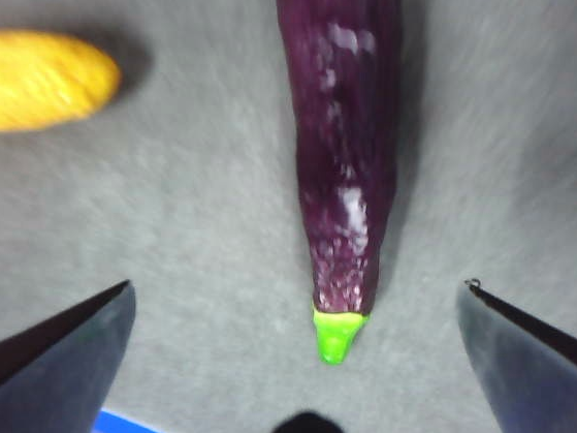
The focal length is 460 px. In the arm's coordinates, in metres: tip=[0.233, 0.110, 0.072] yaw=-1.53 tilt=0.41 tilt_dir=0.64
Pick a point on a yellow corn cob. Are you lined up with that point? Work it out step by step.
Yellow corn cob: pixel (30, 80)
Where the gripper would land: (324, 270)
Gap right in the picture ~ -0.117 m
Gap up in the picture ~ 0.071 m
Picture right, in the arm's axes = (cos(yaw), sin(yaw)) = (cos(-1.53), sin(-1.53)) = (0.041, -0.999)
Picture up, in the arm's axes = (-sin(yaw), cos(yaw)) = (0.999, 0.041)
Move = gap right * picture right + gap up * picture up = -0.117 * (0.041, -0.999) + 0.071 * (0.999, 0.041) = (0.066, 0.120) m
New position = tip + move = (0.233, 0.110) + (0.066, 0.120) = (0.299, 0.230) m
Distance to move = sqrt(0.066**2 + 0.120**2) = 0.137 m
Lined up (within 0.02 m)? 0.137 >= 0.02, so no
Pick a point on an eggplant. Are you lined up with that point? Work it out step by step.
Eggplant: pixel (340, 19)
Where the gripper would land: (324, 270)
Gap right in the picture ~ 0.005 m
Gap up in the picture ~ 0.085 m
Picture right, in the arm's axes = (cos(yaw), sin(yaw)) = (cos(-1.53), sin(-1.53)) = (0.041, -0.999)
Picture up, in the arm's axes = (-sin(yaw), cos(yaw)) = (0.999, 0.041)
Move = gap right * picture right + gap up * picture up = 0.005 * (0.041, -0.999) + 0.085 * (0.999, 0.041) = (0.085, -0.002) m
New position = tip + move = (0.233, 0.110) + (0.085, -0.002) = (0.318, 0.108) m
Distance to move = sqrt(0.085**2 + (-0.002)**2) = 0.085 m
Lined up (within 0.02 m)? 0.085 >= 0.02, so no
